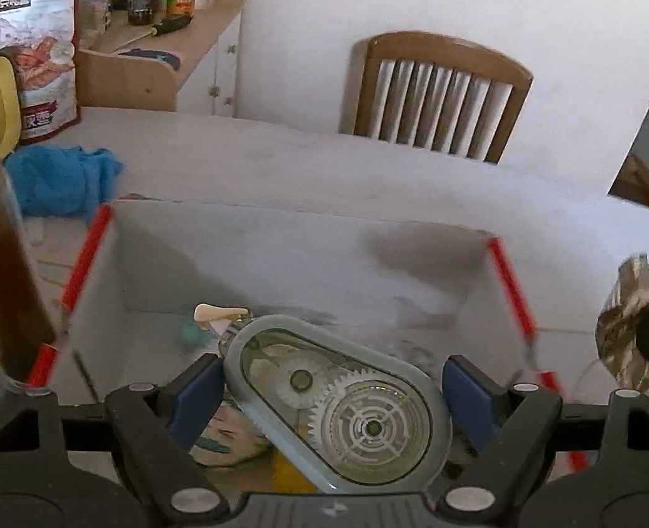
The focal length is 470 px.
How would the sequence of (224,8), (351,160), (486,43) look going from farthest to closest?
(486,43), (224,8), (351,160)

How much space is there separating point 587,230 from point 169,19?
32.52 inches

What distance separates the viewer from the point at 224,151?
1.813 ft

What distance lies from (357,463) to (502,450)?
63mm

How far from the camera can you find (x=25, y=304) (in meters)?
0.252

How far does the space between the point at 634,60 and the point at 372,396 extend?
1471mm

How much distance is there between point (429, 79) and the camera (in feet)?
3.741

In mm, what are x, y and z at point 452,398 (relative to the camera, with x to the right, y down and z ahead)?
(38, 40, 131)

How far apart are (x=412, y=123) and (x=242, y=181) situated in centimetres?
82.4

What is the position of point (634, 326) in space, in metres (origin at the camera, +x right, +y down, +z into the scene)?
(0.120, 0.025, 0.153)

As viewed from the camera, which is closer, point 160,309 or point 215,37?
point 160,309

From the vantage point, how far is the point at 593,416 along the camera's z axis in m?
0.085

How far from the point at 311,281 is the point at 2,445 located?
0.938 feet

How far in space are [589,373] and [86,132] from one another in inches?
25.56

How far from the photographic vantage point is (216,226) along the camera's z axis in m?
0.311

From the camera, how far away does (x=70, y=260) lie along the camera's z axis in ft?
1.268

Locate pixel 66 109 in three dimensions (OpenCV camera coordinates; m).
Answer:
(-0.341, -0.200, 0.525)

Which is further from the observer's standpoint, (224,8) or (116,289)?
(224,8)

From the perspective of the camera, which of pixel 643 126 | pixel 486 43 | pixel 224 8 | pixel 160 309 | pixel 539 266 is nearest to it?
pixel 160 309

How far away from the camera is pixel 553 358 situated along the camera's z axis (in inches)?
15.38

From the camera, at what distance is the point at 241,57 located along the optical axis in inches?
45.56

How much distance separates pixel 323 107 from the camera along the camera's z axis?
1.257 metres

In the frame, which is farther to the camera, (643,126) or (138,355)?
(643,126)
